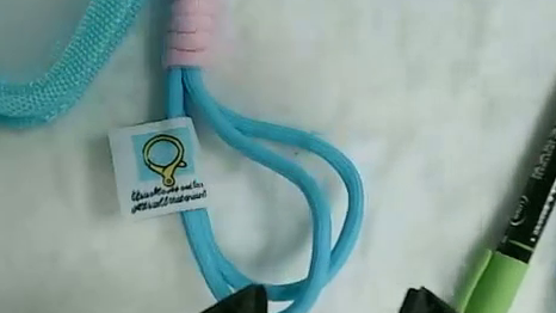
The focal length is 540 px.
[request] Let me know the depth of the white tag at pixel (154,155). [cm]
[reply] Its depth is about 17.1 centimeters.
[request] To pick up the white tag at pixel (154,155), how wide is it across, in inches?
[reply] I'd put it at 1.0 inches.
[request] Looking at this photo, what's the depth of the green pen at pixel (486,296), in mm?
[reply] Approximately 188 millimeters.
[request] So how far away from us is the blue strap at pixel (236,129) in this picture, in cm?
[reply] It's about 17.2 centimeters away.
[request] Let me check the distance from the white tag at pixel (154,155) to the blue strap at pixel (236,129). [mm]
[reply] roughly 27 millimeters
